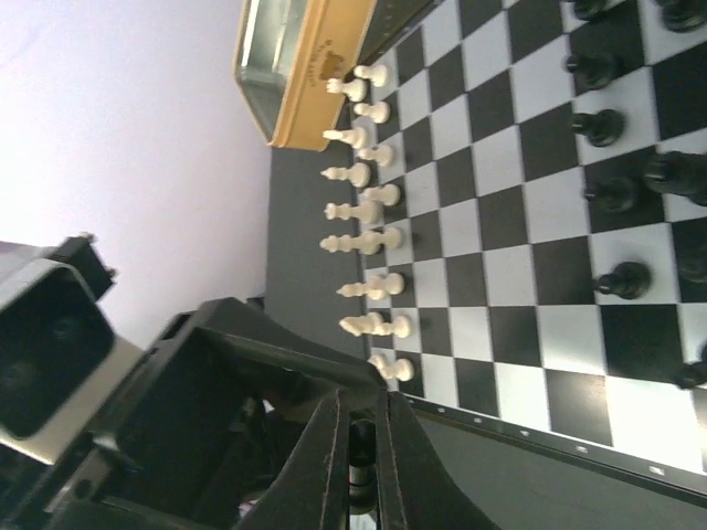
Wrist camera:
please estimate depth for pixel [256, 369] 177 millimetres.
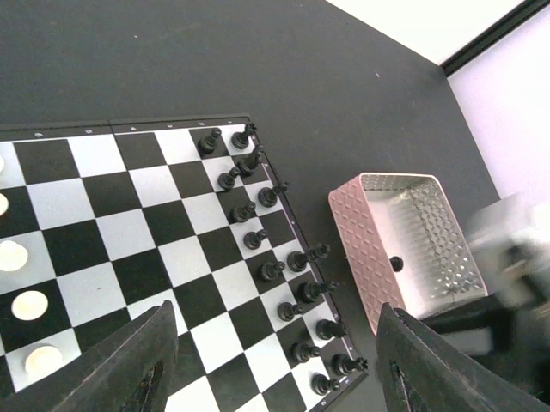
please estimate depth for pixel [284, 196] 333 millimetres.
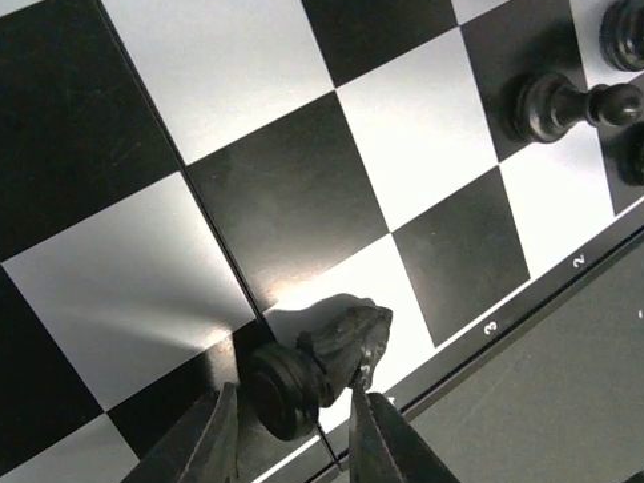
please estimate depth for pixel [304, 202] 99 millimetres.
